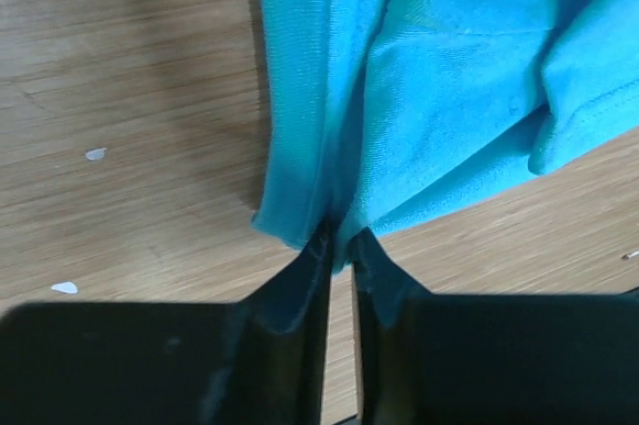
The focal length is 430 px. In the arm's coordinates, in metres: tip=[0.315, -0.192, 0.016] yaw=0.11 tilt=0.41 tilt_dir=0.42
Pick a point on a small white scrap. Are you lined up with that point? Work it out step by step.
Small white scrap: pixel (67, 287)
Where the gripper would land: (336, 217)
Offset right in the image ≈ -0.085 m
Offset up in the image ≈ 0.005 m (measured parallel to the ground, though from here the point appears below the landing spot)
Image right, in the arm's axes = (cos(yaw), sin(yaw)) = (cos(0.11), sin(0.11)) = (0.994, 0.110)
Image up, in the arm's axes = (-sin(yaw), cos(yaw)) = (-0.110, 0.994)
Move = offset right × image right + offset up × image up = -0.085 × (0.994, 0.110) + 0.005 × (-0.110, 0.994) = (-0.085, -0.004) m
New position = tip + move = (0.315, -0.192) + (-0.085, -0.004) = (0.230, -0.196) m
Distance to move = √((-0.085)² + (-0.004)²) = 0.085 m
Lined up (within 0.02 m)? 0.085 ≥ 0.02, so no
